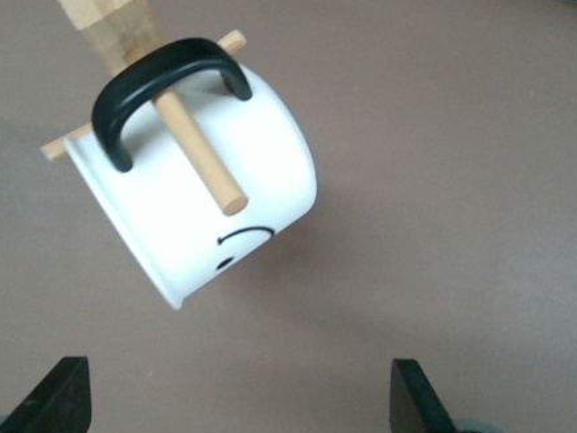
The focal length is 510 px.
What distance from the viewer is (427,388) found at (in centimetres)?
13.4

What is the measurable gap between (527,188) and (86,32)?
0.471 m

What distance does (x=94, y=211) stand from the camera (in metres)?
0.492

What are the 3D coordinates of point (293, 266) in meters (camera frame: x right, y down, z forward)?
(0.005, 0.047, 0.499)

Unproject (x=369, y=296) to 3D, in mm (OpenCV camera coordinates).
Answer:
(77, 77, 501)

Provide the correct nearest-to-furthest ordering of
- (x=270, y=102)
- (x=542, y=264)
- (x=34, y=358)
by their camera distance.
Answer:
(x=270, y=102), (x=34, y=358), (x=542, y=264)

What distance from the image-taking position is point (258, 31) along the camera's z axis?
1.702 feet

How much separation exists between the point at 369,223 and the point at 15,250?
344mm

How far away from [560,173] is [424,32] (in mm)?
200

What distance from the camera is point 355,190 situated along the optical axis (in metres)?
0.509

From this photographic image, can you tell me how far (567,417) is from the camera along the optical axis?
501 millimetres

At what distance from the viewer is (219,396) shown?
48.3 centimetres

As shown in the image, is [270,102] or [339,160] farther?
[339,160]

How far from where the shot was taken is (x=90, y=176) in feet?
0.653

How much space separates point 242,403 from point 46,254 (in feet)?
0.768

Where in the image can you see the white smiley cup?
[202, 188]

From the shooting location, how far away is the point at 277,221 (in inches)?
9.21

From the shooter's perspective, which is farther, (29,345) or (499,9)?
(499,9)
